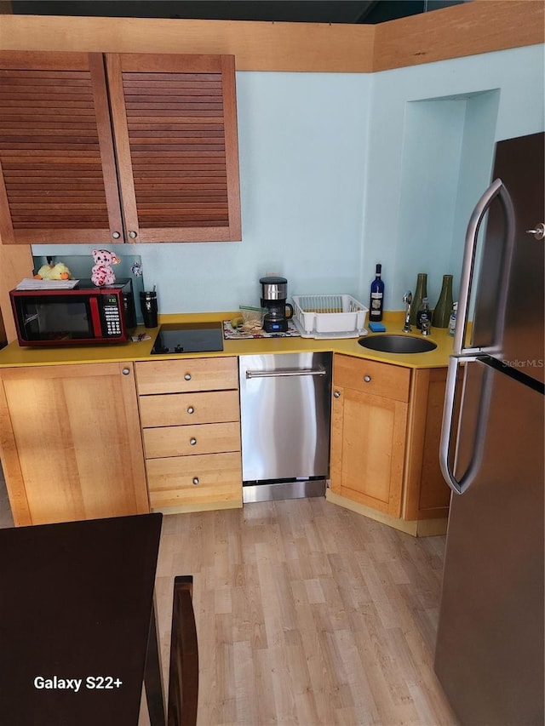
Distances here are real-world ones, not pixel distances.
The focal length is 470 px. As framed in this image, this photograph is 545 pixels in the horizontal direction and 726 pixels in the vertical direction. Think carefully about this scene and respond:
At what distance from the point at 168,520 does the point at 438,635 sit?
4.60 ft

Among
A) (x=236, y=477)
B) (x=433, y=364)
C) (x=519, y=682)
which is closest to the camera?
(x=519, y=682)

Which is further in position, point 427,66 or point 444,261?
point 444,261

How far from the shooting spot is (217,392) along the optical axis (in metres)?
2.26

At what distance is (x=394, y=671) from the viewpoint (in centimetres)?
164

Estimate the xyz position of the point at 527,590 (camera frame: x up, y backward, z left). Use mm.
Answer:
(-514, -1069, -576)

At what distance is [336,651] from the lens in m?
1.71

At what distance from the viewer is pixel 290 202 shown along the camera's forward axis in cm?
260

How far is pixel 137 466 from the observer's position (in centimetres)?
228

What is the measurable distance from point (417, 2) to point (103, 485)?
3.53 meters

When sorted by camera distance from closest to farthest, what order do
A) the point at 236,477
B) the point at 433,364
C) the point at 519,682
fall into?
the point at 519,682
the point at 433,364
the point at 236,477

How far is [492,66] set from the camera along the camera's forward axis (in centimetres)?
205

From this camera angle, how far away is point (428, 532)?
7.49ft

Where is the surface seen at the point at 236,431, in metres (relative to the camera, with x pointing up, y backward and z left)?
(-0.34, -2.34, 0.18)

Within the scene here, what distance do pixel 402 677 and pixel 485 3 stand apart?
2648mm

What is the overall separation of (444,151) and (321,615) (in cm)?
229

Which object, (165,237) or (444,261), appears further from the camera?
(444,261)

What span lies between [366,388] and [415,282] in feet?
2.64

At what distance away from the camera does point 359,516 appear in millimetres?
2430

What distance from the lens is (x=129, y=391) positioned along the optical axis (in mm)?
2168

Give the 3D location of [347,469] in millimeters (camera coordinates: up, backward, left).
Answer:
(-541, -2406, -379)

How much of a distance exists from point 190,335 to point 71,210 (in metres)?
0.81
